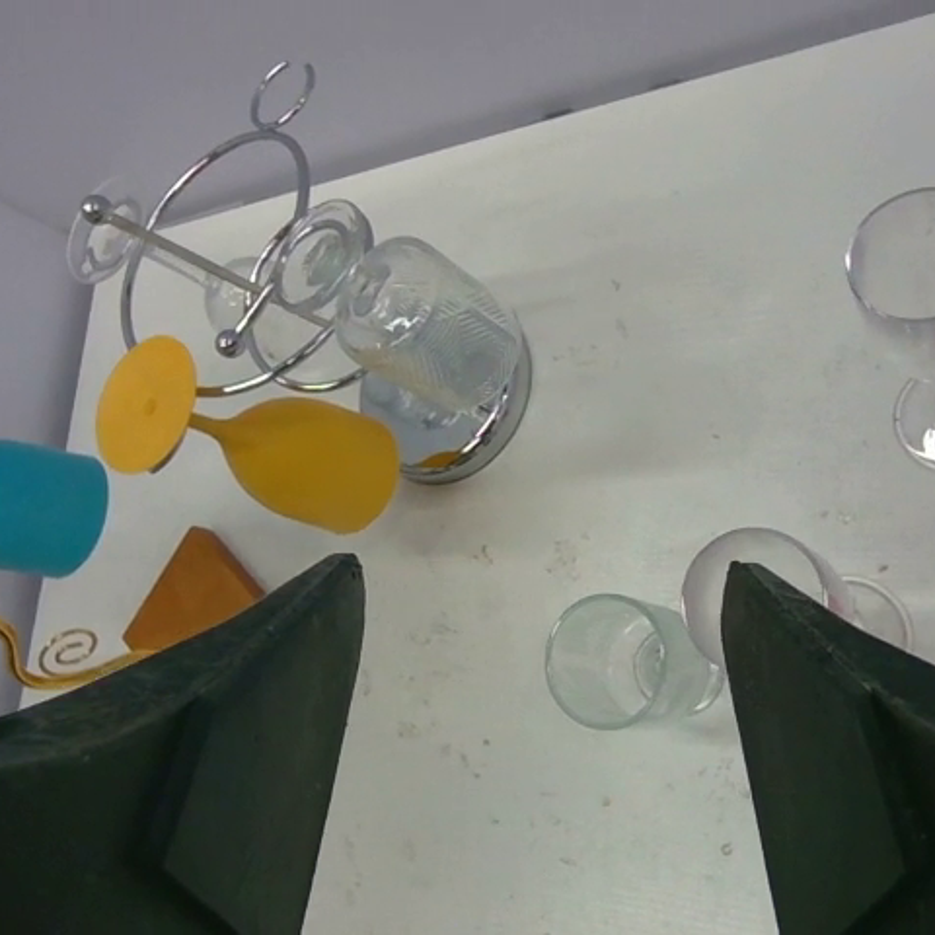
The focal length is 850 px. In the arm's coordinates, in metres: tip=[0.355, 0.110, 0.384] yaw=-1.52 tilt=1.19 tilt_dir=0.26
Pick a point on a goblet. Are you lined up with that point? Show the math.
Goblet: at (926, 248)
Going straight down, the gripper lands at: (864, 658)
Gap right in the picture ~ 0.064 m
Gap up in the picture ~ 0.139 m
Picture right, in the arm's axes = (cos(yaw), sin(yaw)) = (cos(-1.52), sin(-1.52)) = (0.051, -0.999)
Picture up, in the arm's axes = (-sin(yaw), cos(yaw)) = (0.999, 0.051)
Move = gap right * picture right + gap up * picture up = 0.064 * (0.051, -0.999) + 0.139 * (0.999, 0.051) = (0.142, -0.057) m
Target = tip + move = (0.355, 0.110) + (0.142, -0.057) = (0.497, 0.053) m
Length of the move = sqrt(0.142**2 + (-0.057)**2) = 0.153 m
Lined up (within 0.02 m)? 0.153 >= 0.02, so no
